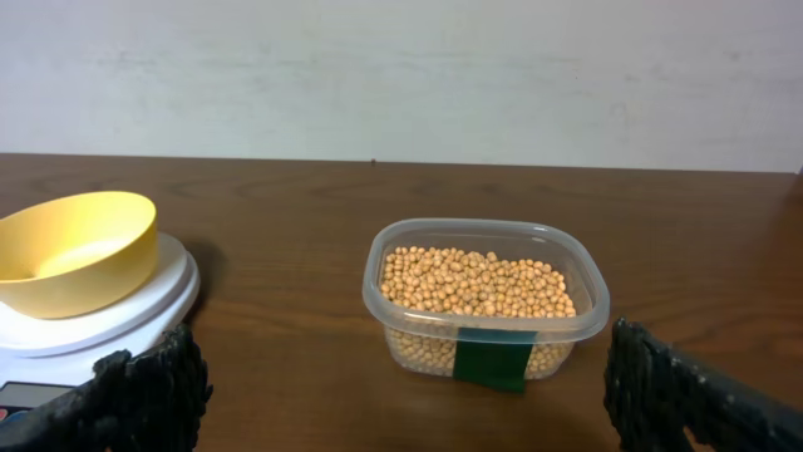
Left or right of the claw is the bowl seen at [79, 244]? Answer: left
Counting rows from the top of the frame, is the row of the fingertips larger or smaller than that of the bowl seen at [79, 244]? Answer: larger
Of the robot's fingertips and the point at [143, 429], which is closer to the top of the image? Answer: the robot's fingertips
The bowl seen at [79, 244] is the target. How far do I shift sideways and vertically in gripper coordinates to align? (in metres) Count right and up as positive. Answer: [-0.267, -0.084]
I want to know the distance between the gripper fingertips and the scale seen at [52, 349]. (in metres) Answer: 0.298
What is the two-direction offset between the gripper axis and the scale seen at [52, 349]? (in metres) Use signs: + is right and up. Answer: [-0.235, -0.120]
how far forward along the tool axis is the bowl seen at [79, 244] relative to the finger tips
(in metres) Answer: 0.225
